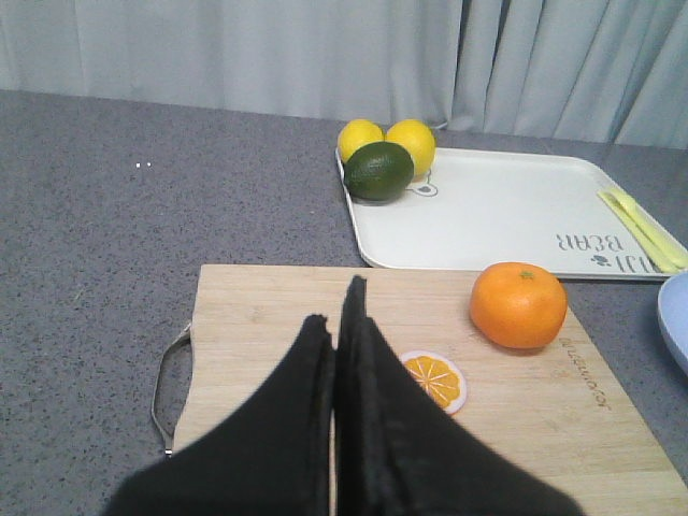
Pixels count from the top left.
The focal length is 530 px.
Input: What distance is the surface at (237, 151) from the camera at?
[A] 664 mm
[B] 3628 mm
[C] 2060 mm
[D] 1170 mm
Output: [A] 664 mm
Input: distance from camera to the surface at (428, 467)?
[A] 36 mm
[B] 12 mm
[C] 20 mm
[D] 64 mm
Output: [D] 64 mm
Input: From the camera's point of view, is the surface at (603, 468) or the surface at (111, 237) farther away?
[A] the surface at (111, 237)
[B] the surface at (603, 468)
Output: [A] the surface at (111, 237)
